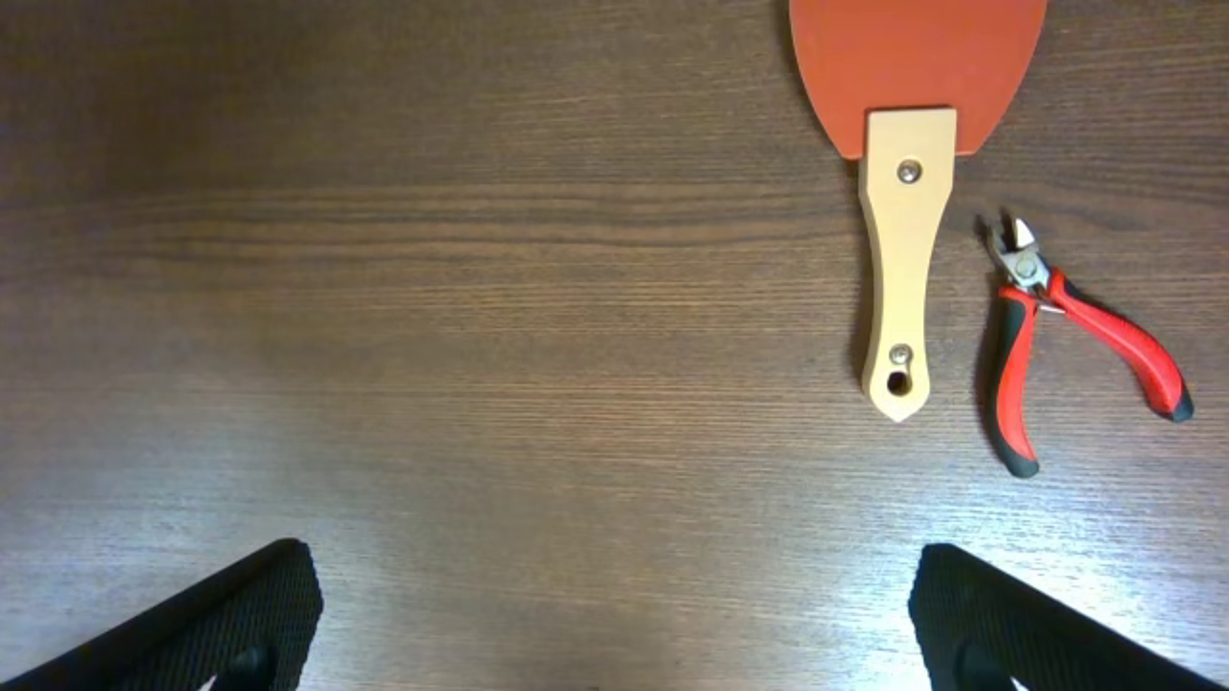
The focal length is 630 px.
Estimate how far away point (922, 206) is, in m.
0.257
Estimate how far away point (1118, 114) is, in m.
0.256
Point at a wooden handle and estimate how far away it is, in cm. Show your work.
Pixel: (911, 135)
Edges: (888, 414), (911, 110)
Apparent span = √((911 − 888)² + (414 − 110)²) = 305 px
Real span ≈ 12.8 cm
Depth = focal length × real span ÷ apparent span = 630 × 12.8 ÷ 305 = 26.4 cm
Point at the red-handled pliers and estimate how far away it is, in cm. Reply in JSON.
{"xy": [1039, 286], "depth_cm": 26.2}
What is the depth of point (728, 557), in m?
0.304
